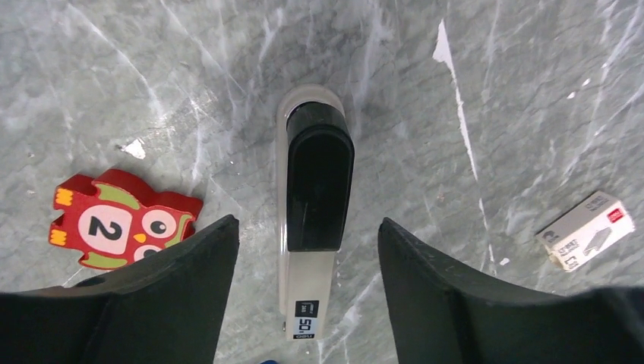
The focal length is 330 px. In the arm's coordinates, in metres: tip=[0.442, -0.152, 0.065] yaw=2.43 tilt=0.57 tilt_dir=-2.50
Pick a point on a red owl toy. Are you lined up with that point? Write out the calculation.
Red owl toy: pixel (121, 221)
Going straight down, the gripper lands at: (307, 222)
Offset right in the image ≈ -0.097 m
Offset up in the image ≈ -0.012 m
Image right, in the arm's axes = (cos(yaw), sin(yaw)) = (cos(2.43), sin(2.43)) = (-0.757, 0.653)
Image up, in the arm's axes = (-sin(yaw), cos(yaw)) = (-0.653, -0.757)
Move = offset right · image right + offset up · image up = -0.097 · (-0.757, 0.653) + (-0.012) · (-0.653, -0.757) = (0.081, -0.054) m
Goal = tip + move = (0.442, -0.152) + (0.081, -0.054) = (0.523, -0.206) m
Length of the move = √(0.081² + (-0.054)²) = 0.097 m
Lined up (within 0.02 m)? 0.097 ≥ 0.02, so no
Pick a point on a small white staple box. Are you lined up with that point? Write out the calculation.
Small white staple box: pixel (595, 224)
Going straight down, the gripper lands at: (307, 222)
Offset right in the image ≈ 0.198 m
Offset up in the image ≈ -0.030 m
Image right, in the arm's axes = (cos(yaw), sin(yaw)) = (cos(2.43), sin(2.43)) = (-0.757, 0.653)
Image up, in the arm's axes = (-sin(yaw), cos(yaw)) = (-0.653, -0.757)
Move = offset right · image right + offset up · image up = 0.198 · (-0.757, 0.653) + (-0.030) · (-0.653, -0.757) = (-0.130, 0.152) m
Goal = tip + move = (0.442, -0.152) + (-0.130, 0.152) = (0.312, 0.000) m
Length of the move = √((-0.130)² + 0.152²) = 0.200 m
Lined up (within 0.02 m)? 0.200 ≥ 0.02, so no
